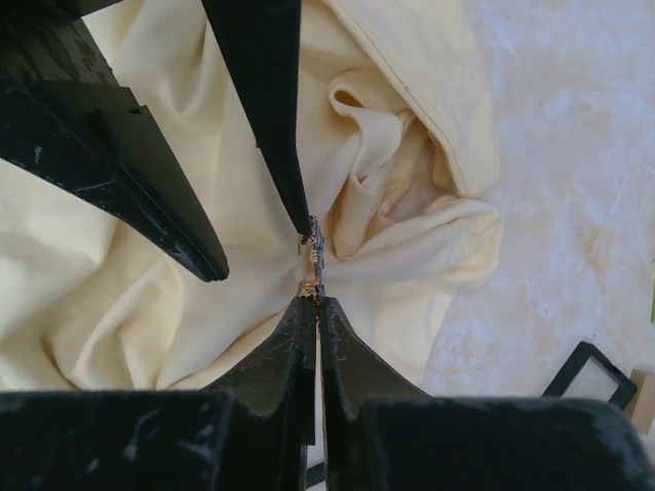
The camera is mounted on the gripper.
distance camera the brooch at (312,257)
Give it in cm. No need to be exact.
Roughly 14 cm.

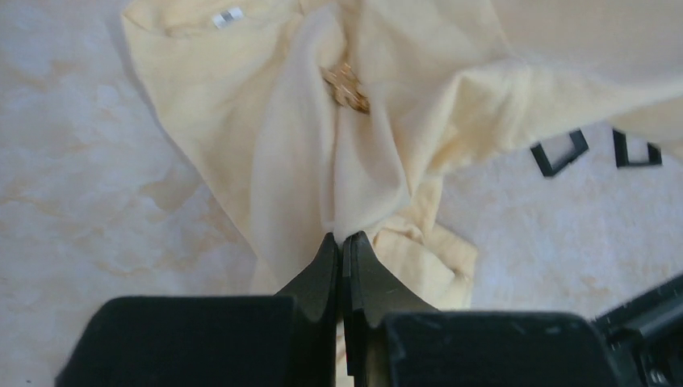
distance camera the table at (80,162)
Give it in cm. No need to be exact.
Roughly 24 cm.

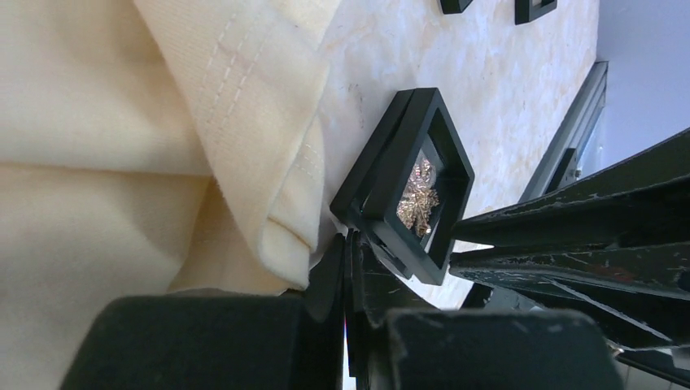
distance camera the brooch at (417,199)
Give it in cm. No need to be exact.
Roughly 18 cm.

